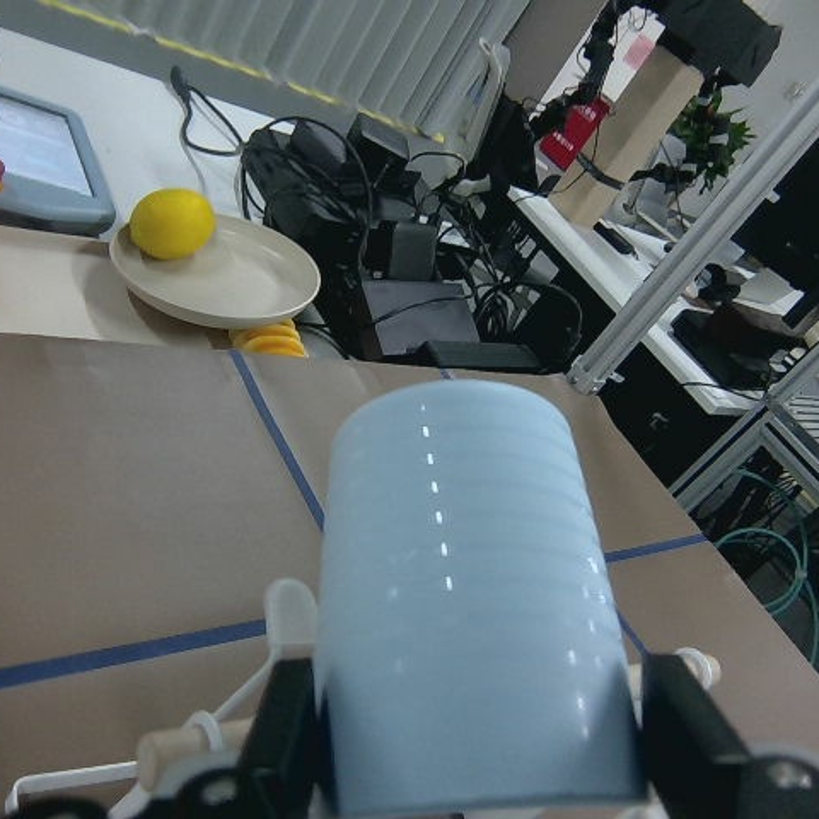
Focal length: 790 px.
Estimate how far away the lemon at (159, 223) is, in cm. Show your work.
Real span ≈ 7.9 cm
Edge pixels: (130, 223), (215, 223)
Span in the image = 215 - 130 = 85 px
Distance from the camera = focal length × real span / span in the image = 790 × 7.9 / 85 = 73.4 cm
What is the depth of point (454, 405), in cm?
16.5
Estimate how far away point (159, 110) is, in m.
1.059
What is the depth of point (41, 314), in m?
0.651
